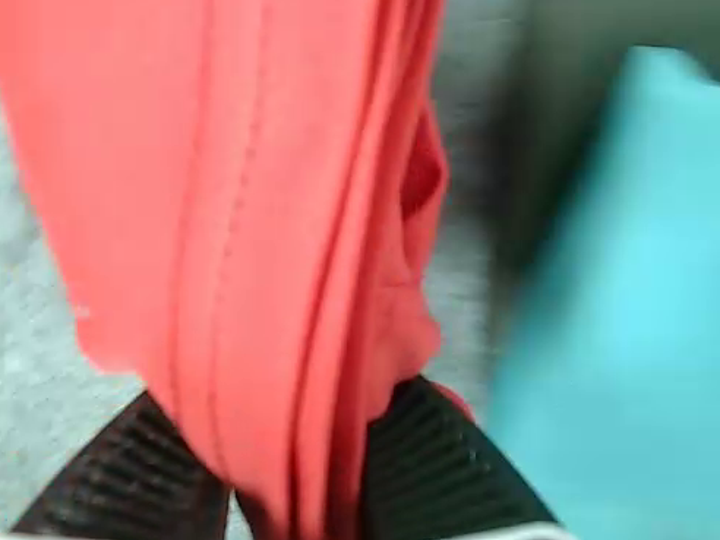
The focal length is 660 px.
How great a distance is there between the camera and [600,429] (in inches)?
7.44

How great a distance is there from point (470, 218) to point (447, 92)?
39 mm

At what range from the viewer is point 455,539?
0.08m

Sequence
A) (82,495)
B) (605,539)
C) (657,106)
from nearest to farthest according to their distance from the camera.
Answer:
(82,495) → (657,106) → (605,539)

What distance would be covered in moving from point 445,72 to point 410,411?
116 millimetres

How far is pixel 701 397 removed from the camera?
0.18 metres

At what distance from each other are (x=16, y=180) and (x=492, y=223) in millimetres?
149

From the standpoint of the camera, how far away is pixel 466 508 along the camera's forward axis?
8.8 cm

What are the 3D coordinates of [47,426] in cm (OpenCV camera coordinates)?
(-11.3, 5.6, 23.9)

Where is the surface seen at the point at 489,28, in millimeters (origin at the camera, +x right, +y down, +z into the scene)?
(36, -68, 186)

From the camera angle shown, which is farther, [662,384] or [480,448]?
[662,384]

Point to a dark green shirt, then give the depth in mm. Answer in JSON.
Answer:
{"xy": [640, 15], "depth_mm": 167}

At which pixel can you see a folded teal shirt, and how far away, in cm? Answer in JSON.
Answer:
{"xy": [669, 324], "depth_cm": 17.5}

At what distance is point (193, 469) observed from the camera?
95 millimetres

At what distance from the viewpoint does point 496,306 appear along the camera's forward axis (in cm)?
21.6

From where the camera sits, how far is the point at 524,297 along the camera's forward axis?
199 millimetres

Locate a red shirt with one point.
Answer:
(261,132)

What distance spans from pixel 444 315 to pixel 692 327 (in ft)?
0.24

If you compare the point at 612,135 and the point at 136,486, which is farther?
the point at 612,135

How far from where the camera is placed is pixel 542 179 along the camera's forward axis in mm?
190
